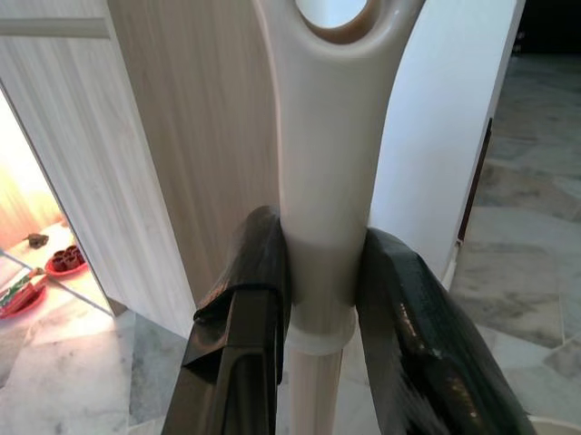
Query: Is the cream broom handle @ [326, 154] less than 20 cm from the camera? True or false?
Result: True
Query: What depth does the camera see the surface at [93, 121] at? Reply in plain English.
Result: Depth: 63.0 cm.
Query: what's the real distance the surface at [28, 95] to the surface at [128, 24]
Reply in plain English.
Result: approx 33.5 cm
Query: Give me the range from the camera to the surface at [450, 269]. Reply in plain English.
Result: 107.2 cm or so.
